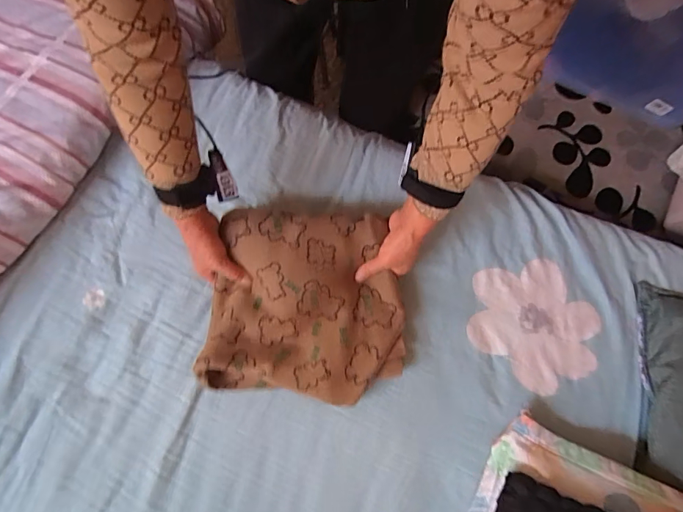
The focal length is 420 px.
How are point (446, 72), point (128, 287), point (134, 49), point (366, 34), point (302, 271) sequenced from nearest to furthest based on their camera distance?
1. point (134, 49)
2. point (446, 72)
3. point (302, 271)
4. point (128, 287)
5. point (366, 34)

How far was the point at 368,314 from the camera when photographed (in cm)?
61.1

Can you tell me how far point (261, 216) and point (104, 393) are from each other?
0.35 meters

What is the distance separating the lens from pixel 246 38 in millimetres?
767

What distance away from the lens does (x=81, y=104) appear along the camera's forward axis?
25.03 inches

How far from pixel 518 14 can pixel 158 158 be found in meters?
0.39

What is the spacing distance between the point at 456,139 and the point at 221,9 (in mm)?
599

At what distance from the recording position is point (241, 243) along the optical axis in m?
0.59

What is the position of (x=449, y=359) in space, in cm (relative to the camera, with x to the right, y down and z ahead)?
(16.2, 15.4, 62.3)

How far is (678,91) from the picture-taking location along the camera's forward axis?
0.77 meters

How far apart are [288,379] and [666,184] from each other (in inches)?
30.88

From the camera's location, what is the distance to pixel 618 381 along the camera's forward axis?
0.61 metres

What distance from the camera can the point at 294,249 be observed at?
58.8 centimetres

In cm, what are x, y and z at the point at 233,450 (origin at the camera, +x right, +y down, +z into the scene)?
(-15.5, 27.9, 59.8)

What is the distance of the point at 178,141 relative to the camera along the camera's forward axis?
1.600 ft

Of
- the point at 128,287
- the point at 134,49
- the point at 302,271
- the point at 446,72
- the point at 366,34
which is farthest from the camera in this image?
the point at 366,34

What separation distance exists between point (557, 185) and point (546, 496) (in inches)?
22.31

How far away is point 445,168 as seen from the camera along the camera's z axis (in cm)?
48.3

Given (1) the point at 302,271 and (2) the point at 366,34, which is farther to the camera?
(2) the point at 366,34

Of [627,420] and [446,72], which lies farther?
[627,420]

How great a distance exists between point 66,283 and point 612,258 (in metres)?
0.86

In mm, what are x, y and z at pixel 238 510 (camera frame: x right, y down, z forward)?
(-142, 352, 577)

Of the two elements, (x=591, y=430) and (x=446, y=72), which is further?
(x=591, y=430)
